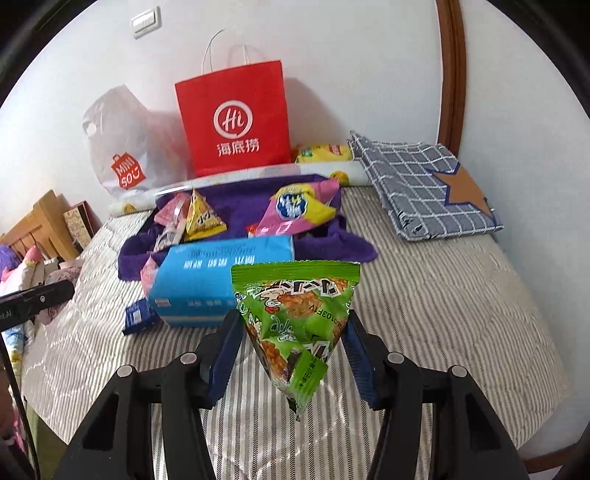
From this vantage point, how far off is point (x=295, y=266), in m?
0.127 m

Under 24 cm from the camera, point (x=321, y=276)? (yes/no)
Yes

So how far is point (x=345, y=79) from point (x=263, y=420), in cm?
65.6 cm

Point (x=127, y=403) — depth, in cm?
4.7 cm

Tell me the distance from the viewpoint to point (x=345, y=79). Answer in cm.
42.3 cm

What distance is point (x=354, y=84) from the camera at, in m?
0.431 m

